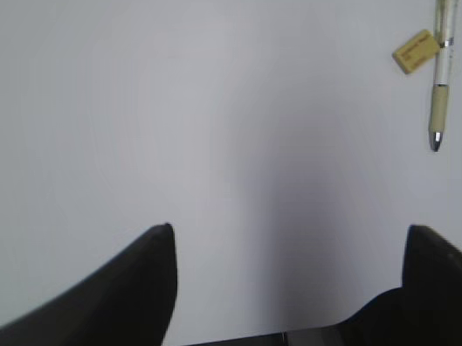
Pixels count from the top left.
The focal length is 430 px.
Input: What is the two-direction offset between the gripper axis and the eraser at (422, 47)? Reply in plain English.
Output: 108 millimetres right and 20 millimetres up in the gripper's own frame.
Input: If the end effector travels 100 millimetres straight along where it's pointed, does it stop short of the eraser at (422, 47)?
Output: yes
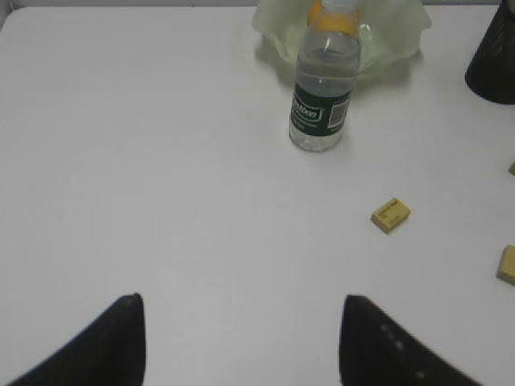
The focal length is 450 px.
Input: What is the two-direction offset between the gripper axis and the bottle at (331, 48)? Reply in plain English.
Output: 85 millimetres right and 58 millimetres up in the gripper's own frame.
Input: If the end effector travels 400 millimetres straight along where it's pointed, does it stop short of the bottle at (331, 48)?
Output: no
